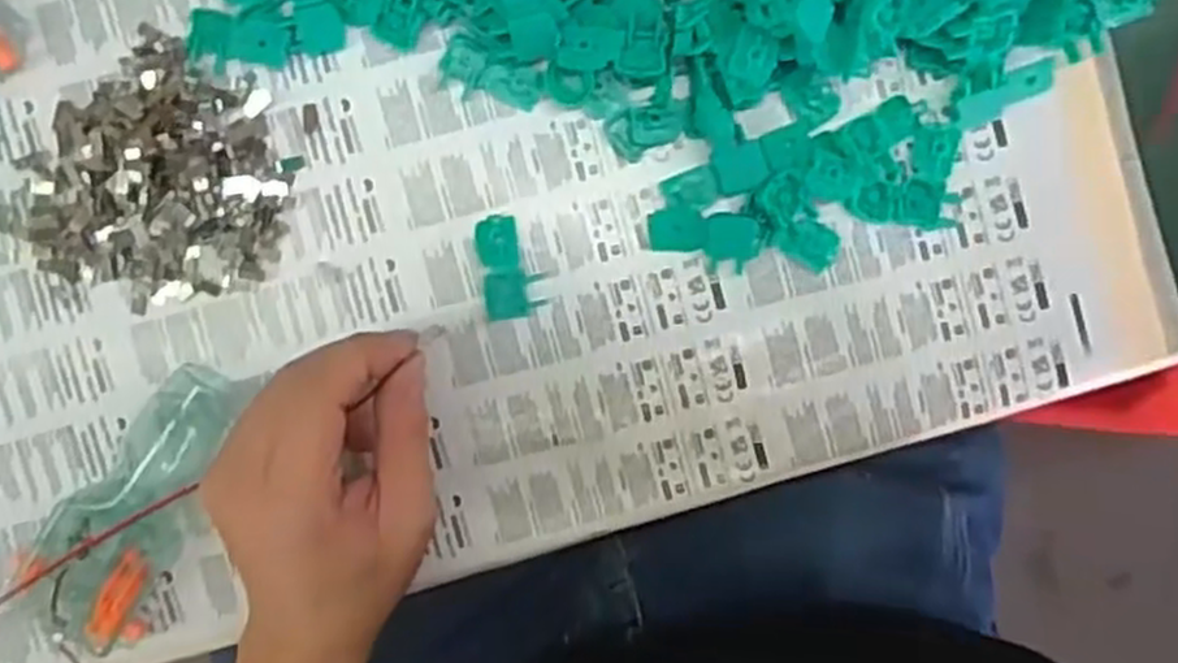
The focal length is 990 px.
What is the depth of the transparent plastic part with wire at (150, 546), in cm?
41.0
